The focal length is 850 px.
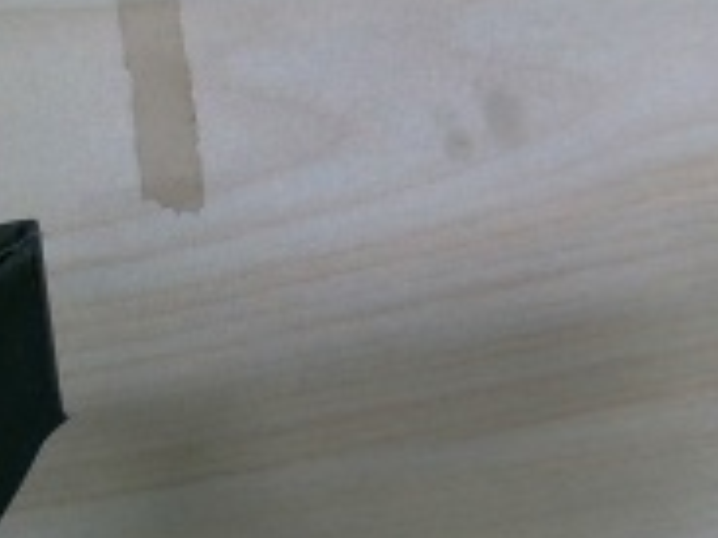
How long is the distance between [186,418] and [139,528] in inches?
0.63

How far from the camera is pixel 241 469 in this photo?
0.125 meters

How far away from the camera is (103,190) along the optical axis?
0.131 m

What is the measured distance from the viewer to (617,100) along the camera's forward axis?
0.136 metres

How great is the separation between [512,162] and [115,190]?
6.2 centimetres

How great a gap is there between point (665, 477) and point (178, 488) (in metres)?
0.071

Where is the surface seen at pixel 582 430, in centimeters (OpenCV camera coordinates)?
(3.3, 2.4, 12.7)

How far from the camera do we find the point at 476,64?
136 millimetres

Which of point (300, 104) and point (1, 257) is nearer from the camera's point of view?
point (1, 257)

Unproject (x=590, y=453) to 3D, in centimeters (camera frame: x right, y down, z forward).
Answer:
(3.4, 2.7, 12.6)

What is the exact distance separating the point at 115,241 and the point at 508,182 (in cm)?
6.1

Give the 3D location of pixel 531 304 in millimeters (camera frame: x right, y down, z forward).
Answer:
(26, 5, 130)

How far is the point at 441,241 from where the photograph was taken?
0.131 meters

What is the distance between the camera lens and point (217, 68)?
13.5cm

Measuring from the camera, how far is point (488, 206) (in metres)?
0.132

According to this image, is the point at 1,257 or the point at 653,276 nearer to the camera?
the point at 1,257

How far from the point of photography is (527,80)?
0.136m

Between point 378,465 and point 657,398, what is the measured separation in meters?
0.043

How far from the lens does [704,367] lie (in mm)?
128

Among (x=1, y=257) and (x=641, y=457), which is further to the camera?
(x=641, y=457)

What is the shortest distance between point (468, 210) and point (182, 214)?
4.4 cm
